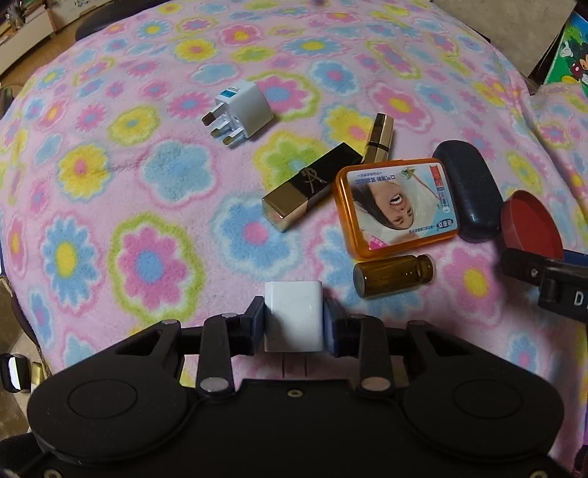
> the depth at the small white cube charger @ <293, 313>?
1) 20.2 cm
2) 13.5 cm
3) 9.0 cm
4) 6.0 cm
2
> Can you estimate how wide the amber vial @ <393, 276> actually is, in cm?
2.2 cm
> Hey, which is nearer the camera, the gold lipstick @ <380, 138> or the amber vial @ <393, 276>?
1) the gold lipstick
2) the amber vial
2
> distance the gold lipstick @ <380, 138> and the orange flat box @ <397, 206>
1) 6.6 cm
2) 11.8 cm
1
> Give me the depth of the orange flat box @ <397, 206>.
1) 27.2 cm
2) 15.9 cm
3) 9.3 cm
2
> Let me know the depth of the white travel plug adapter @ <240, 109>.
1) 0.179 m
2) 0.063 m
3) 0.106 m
1
